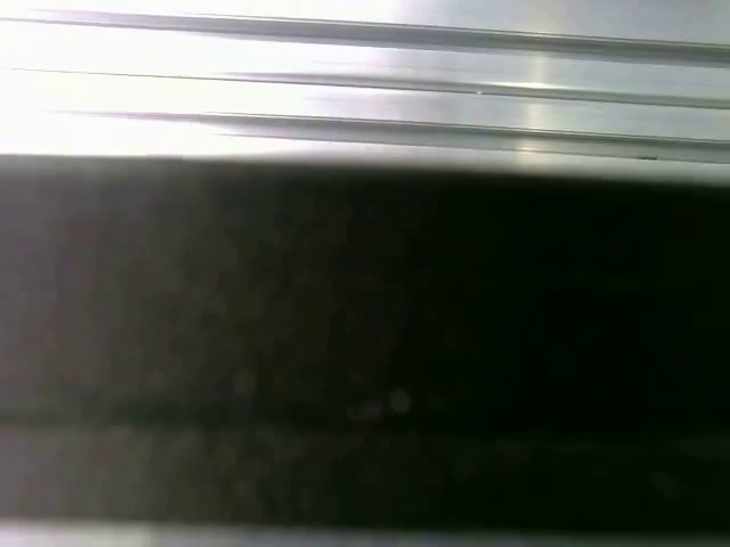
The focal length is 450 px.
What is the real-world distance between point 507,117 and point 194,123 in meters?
0.129

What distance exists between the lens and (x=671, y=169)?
186mm

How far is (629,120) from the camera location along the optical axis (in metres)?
0.188

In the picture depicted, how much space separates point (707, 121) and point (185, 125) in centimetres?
21.7

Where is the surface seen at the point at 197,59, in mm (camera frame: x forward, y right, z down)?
(183, -67, -89)

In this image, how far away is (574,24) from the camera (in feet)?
0.600

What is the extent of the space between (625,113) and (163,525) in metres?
0.242

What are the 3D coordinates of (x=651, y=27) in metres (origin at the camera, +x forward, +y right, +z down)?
(0.183, 0.118, -0.103)

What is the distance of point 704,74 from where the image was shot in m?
0.185

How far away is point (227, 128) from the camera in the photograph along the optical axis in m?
0.185

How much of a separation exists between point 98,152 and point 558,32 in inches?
7.63

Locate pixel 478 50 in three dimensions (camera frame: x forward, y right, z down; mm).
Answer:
(184, 47, -93)

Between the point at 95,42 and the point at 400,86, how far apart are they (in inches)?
4.95

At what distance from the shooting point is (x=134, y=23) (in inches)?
7.17

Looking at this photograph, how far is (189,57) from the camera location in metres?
0.183

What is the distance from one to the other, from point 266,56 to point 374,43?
1.75 inches

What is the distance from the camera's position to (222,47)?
0.183 meters

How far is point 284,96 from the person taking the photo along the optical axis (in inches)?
7.28
